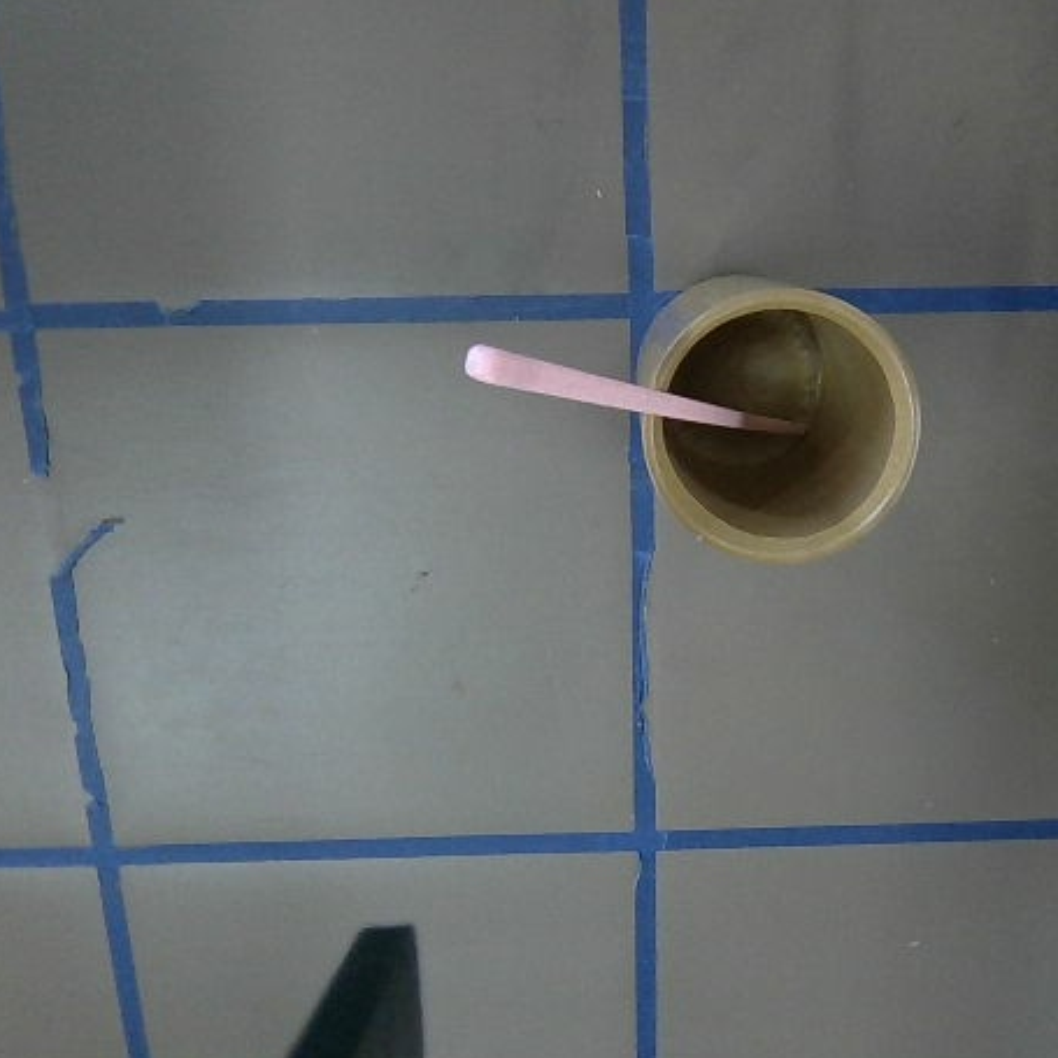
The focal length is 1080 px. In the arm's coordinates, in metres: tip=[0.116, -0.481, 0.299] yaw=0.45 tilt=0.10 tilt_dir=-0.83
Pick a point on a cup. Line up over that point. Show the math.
Cup: at (752, 342)
Spot straight below the gripper: (668, 542)
Gap right in the image ≈ 0.034 m
Gap up in the image ≈ 0.081 m
Image right, in the arm's axes = (cos(yaw), sin(yaw)) = (cos(0.45), sin(0.45)) = (0.900, 0.435)
Image up, in the arm's axes = (-sin(yaw), cos(yaw)) = (-0.435, 0.900)
Move = gap right × image right + gap up × image up = 0.034 × (0.900, 0.435) + 0.081 × (-0.435, 0.900) = (-0.005, 0.088) m
Goal = tip + move = (0.116, -0.481) + (-0.005, 0.088) = (0.111, -0.393) m
Length of the move = √((-0.005)² + 0.088²) = 0.088 m
Already lined up (within 0.02 m)? 0.088 ≥ 0.02, so no
